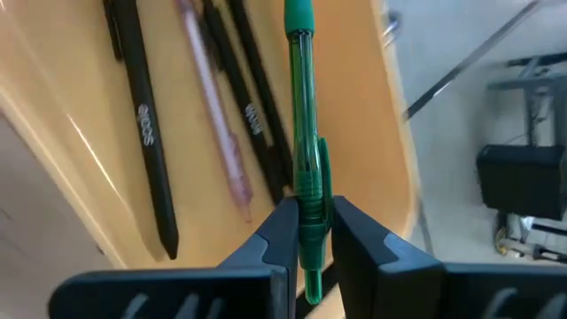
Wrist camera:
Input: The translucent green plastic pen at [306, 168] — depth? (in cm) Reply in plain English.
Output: From the viewpoint of this photo, the translucent green plastic pen at [306, 168] is 10.1 centimetres away.
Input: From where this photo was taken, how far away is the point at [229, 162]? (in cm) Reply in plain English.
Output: The range from the camera to the point at [229, 162] is 18.2 centimetres.
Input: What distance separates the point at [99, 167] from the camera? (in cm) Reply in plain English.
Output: The estimated depth of the point at [99, 167] from the camera is 13.9 centimetres.
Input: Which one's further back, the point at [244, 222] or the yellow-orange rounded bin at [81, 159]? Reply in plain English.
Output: In terms of distance to the camera, between the point at [244, 222] and the yellow-orange rounded bin at [81, 159] the larger belongs to the point at [244, 222].
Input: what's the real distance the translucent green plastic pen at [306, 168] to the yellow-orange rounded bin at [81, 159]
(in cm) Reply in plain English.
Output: Straight-line distance, the translucent green plastic pen at [306, 168] to the yellow-orange rounded bin at [81, 159]: 11.0 centimetres.
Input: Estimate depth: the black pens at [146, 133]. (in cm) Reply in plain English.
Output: From where the picture was taken, the black pens at [146, 133] is about 14.9 centimetres away.
